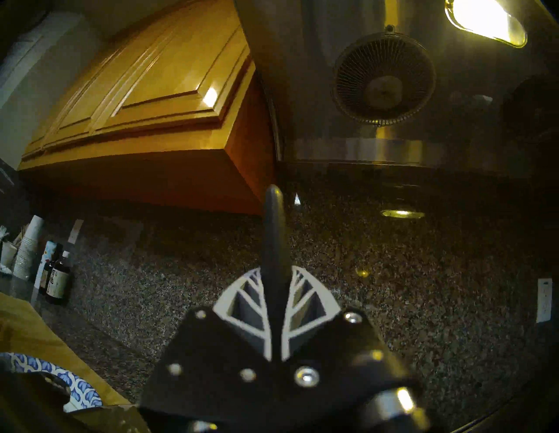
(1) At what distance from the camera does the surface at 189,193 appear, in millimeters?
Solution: 556
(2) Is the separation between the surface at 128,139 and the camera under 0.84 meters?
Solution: yes
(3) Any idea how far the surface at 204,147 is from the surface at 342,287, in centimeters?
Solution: 40.9
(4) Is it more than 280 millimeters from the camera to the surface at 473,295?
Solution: yes
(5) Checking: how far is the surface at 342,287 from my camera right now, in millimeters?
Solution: 469
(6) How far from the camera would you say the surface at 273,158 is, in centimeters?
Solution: 59.1
